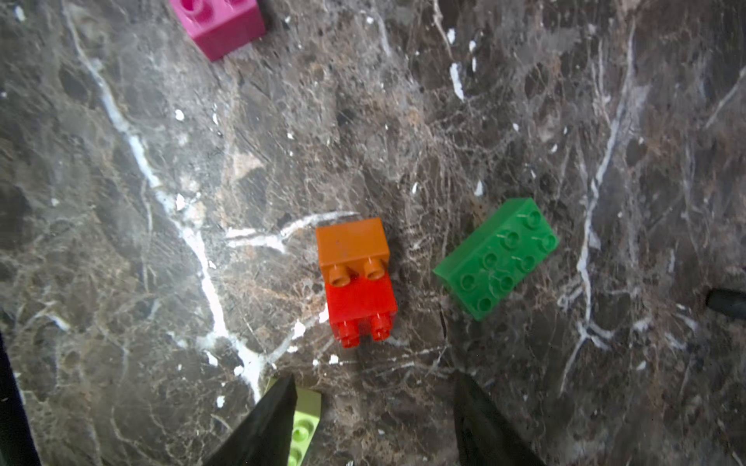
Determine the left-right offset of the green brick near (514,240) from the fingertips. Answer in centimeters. right by 7.8 centimeters
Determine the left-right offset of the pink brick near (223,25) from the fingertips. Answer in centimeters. left by 6.4 centimeters
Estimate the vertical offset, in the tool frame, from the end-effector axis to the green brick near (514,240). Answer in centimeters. up by 2.3 centimeters
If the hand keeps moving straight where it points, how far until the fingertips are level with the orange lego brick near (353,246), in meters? 0.042 meters
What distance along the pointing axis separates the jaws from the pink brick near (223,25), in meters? 0.077 meters
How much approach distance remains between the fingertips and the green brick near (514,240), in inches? 2.6 inches
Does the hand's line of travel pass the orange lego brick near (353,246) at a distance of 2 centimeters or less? no
